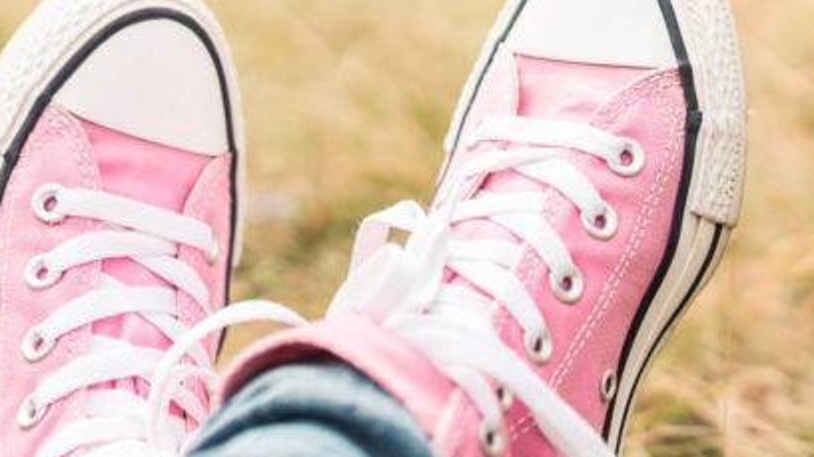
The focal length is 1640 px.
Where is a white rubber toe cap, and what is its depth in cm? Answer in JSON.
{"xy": [152, 86], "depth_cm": 60.2}
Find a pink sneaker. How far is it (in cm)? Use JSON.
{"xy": [549, 302], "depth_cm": 49.8}
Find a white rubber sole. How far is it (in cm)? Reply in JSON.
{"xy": [667, 294], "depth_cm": 52.8}
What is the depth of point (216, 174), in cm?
61.2
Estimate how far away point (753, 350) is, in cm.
61.8
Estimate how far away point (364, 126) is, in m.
0.736
